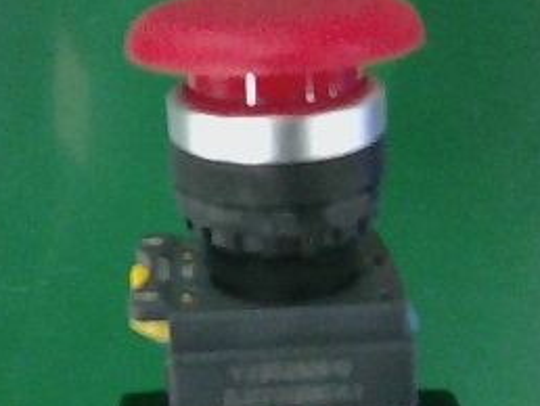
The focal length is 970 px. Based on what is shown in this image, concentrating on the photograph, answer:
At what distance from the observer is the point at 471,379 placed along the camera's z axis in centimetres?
24.4

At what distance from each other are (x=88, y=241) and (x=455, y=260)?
0.283 feet

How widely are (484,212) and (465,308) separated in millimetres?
24

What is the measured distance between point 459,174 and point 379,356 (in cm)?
10.2

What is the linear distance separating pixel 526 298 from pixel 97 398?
10.5 centimetres

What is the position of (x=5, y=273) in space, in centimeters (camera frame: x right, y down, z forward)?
(-6.2, 1.6, 22.6)

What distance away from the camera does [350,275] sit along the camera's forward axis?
0.14 meters

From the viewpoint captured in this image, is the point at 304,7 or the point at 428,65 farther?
the point at 428,65

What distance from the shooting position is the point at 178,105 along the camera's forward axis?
0.13 metres

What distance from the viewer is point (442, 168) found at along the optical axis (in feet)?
0.75

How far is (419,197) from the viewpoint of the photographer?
230 mm

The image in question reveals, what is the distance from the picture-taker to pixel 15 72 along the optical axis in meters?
0.21

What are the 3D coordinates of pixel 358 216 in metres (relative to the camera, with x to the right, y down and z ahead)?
(0.012, 0.002, 0.136)

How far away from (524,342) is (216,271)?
0.13 meters

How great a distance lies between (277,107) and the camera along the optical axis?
127 millimetres

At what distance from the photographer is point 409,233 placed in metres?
0.23

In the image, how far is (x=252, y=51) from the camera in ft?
0.40

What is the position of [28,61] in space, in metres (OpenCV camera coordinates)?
(-0.054, -0.031, 0.213)

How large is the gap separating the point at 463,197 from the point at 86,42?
0.09 m

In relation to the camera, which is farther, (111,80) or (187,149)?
(111,80)
